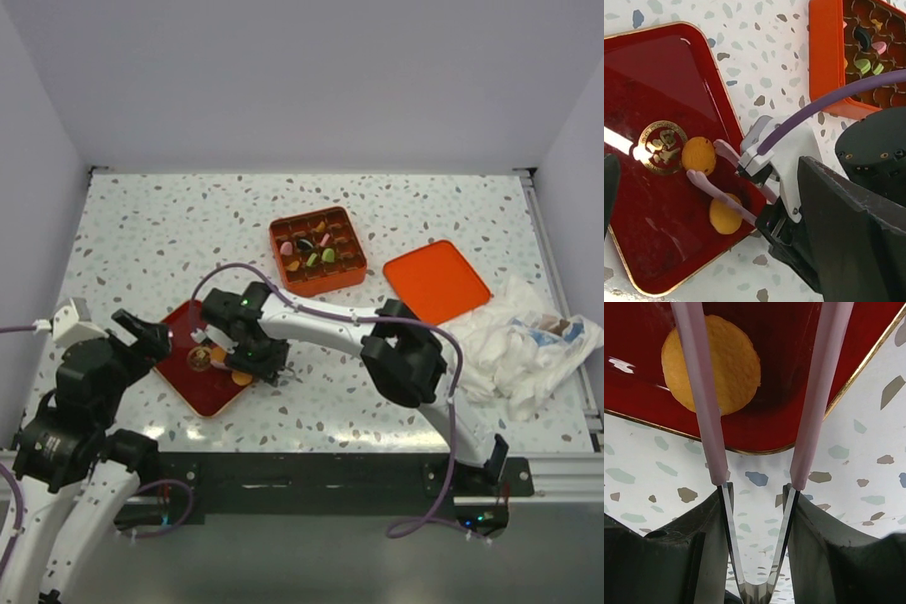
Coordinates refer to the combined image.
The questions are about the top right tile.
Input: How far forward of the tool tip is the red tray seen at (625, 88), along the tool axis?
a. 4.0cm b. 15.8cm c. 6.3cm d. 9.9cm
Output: b
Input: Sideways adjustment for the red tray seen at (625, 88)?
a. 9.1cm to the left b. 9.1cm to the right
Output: a
